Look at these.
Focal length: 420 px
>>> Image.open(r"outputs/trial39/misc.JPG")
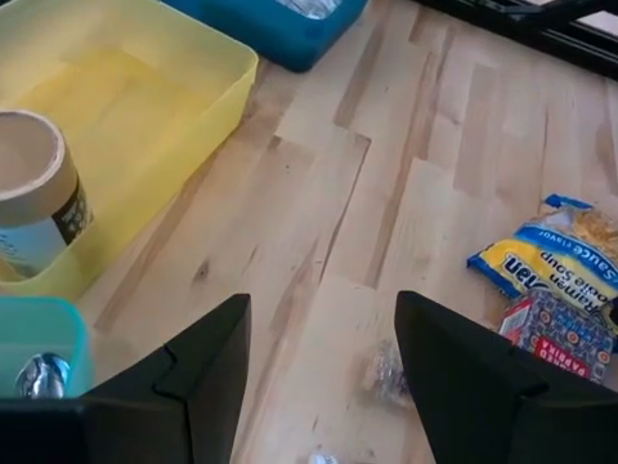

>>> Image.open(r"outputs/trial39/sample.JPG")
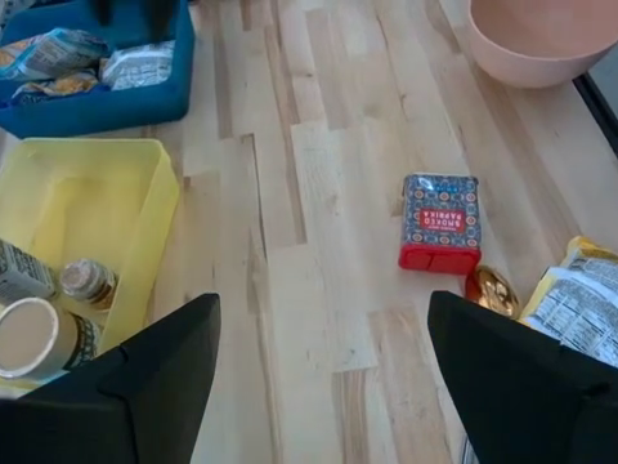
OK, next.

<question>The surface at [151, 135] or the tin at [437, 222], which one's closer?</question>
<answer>The tin at [437, 222]</answer>
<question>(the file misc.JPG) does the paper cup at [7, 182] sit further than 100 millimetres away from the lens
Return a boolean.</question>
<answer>True</answer>
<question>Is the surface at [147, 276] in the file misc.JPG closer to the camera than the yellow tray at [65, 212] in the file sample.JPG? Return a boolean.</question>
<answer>True</answer>
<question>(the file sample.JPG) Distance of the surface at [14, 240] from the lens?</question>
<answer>About 456 millimetres</answer>
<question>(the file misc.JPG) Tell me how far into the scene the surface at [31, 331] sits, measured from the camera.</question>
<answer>About 233 millimetres</answer>
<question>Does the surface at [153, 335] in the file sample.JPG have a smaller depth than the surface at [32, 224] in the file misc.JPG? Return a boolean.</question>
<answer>True</answer>
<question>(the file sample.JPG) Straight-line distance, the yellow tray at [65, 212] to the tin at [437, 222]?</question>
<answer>About 415 millimetres</answer>
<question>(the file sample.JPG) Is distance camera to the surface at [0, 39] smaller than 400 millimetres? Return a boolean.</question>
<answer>False</answer>
